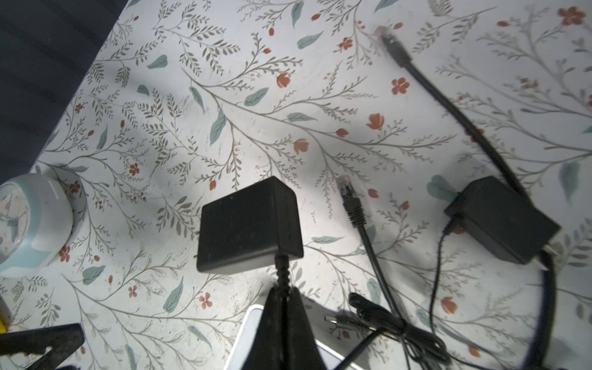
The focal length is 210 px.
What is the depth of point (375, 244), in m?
0.181
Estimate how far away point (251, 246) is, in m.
0.091
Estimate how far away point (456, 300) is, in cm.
16.1
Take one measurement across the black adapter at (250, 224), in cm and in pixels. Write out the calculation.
Physical span ~ 5.1 cm
Edges: (199, 236), (298, 214)
Span in the image = sqrt((298 - 199)**2 + (236 - 214)**2) = 101 px
